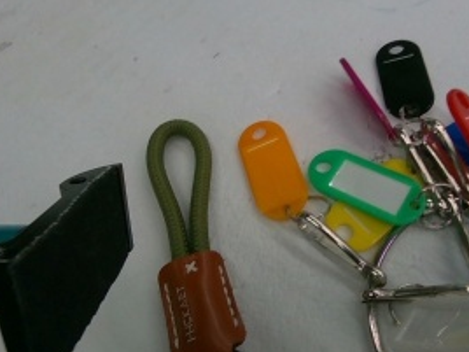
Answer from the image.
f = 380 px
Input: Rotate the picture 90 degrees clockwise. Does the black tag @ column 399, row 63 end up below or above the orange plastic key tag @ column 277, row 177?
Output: below
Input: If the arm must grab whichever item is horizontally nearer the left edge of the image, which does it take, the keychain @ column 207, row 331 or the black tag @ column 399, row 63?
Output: the keychain
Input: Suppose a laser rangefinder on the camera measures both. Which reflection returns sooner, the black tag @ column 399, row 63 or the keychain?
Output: the keychain
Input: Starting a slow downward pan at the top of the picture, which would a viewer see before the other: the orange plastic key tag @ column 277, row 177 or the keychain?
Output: the orange plastic key tag
